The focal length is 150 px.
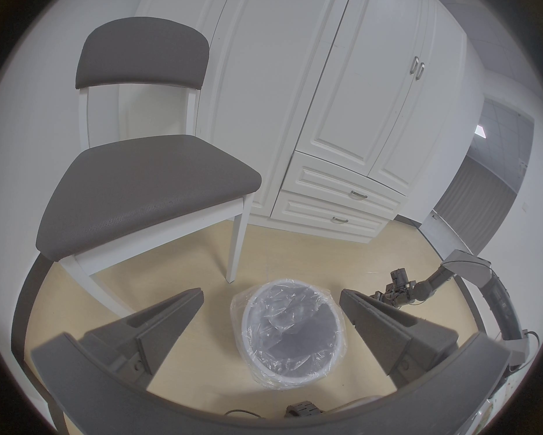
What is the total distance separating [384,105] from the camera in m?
0.447

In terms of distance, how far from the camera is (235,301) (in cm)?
31.4

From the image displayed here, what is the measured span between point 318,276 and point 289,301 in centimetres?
39.0

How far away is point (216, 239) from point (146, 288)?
367 mm

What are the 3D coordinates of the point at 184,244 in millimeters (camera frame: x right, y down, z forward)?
(-387, 122, 604)

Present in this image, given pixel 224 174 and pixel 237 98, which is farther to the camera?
pixel 237 98

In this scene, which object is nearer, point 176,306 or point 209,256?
point 176,306

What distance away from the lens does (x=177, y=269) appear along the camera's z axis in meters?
0.509

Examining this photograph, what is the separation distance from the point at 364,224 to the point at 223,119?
3.122ft

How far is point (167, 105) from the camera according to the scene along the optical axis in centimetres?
41.1

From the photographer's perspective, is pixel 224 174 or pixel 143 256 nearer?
pixel 224 174

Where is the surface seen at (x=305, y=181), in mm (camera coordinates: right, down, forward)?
(153, -164, 657)

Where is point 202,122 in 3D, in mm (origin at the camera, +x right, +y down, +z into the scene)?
(-261, -360, 480)

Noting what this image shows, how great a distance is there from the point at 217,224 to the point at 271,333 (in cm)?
57.1

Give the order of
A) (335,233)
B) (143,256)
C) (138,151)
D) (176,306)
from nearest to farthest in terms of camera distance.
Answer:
1. (176,306)
2. (138,151)
3. (143,256)
4. (335,233)

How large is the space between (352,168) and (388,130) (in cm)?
25.4

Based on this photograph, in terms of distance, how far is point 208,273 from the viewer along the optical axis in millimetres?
545

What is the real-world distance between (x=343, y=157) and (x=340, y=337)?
0.649m

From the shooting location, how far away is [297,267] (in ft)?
2.272

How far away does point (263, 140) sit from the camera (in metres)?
0.546

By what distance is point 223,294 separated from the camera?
499 millimetres

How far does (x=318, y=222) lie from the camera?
83.7 cm

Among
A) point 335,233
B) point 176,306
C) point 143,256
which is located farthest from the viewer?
point 335,233
